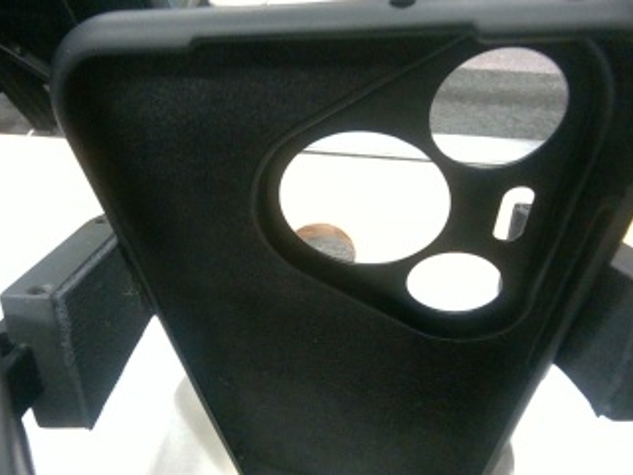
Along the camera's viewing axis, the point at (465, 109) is 118.4cm out.
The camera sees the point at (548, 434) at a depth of 19.5cm.
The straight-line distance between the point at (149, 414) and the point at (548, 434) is 19.0cm.
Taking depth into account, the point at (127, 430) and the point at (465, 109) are 118.0cm apart.
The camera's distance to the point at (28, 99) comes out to 126.9cm.
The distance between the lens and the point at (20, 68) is 122.0cm.
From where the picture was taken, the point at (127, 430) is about 21.1cm away.
